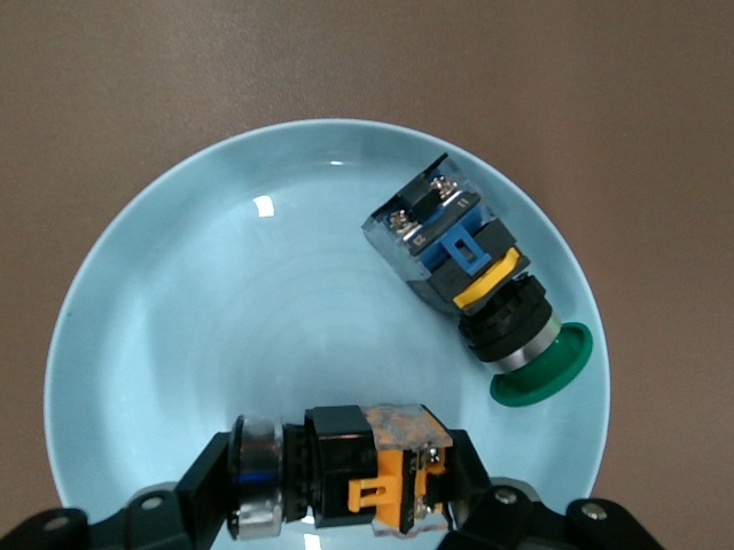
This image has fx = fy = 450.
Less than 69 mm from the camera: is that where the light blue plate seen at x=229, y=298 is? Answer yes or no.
No
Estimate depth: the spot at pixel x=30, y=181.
155 mm
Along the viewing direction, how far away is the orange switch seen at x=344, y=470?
130 mm
